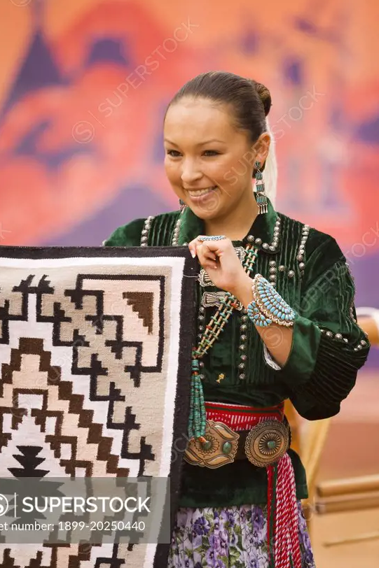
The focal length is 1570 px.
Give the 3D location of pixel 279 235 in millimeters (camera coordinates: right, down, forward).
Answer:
(185, -100, 3237)

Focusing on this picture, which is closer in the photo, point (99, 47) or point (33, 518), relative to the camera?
point (33, 518)

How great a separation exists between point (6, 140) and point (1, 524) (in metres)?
4.63

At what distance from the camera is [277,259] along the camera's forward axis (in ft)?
10.4

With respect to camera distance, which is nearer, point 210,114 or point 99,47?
point 210,114

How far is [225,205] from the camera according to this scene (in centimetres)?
313

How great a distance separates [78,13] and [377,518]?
2.84m

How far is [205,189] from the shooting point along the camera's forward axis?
10.1 feet

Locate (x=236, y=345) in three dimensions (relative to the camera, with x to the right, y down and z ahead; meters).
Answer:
(0.09, 0.12, 3.10)

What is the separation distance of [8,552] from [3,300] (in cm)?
48

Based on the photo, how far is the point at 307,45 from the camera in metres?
7.31

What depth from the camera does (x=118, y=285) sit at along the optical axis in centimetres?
296

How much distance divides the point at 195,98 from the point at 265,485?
766 millimetres

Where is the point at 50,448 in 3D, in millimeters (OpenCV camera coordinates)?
(-261, 310, 2959)

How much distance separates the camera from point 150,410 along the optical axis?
2911mm

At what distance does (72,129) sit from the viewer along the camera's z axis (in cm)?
741

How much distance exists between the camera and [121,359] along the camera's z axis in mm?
2946

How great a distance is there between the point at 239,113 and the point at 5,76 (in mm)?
4494

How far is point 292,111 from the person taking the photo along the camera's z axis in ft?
24.1

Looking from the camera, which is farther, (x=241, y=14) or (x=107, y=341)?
(x=241, y=14)

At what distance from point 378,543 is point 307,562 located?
4.23m
